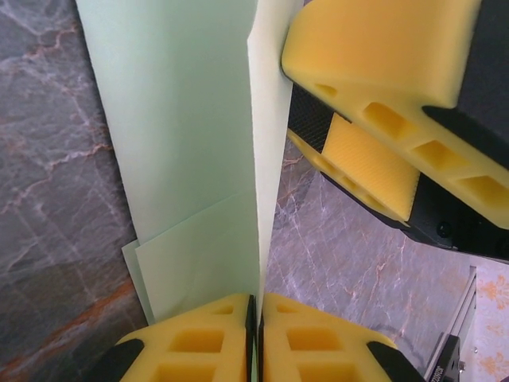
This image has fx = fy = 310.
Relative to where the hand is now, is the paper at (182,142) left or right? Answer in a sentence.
The answer is left.
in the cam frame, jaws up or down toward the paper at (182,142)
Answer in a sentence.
Move the hand up.
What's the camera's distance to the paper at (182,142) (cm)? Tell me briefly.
Close to 7.5 cm.
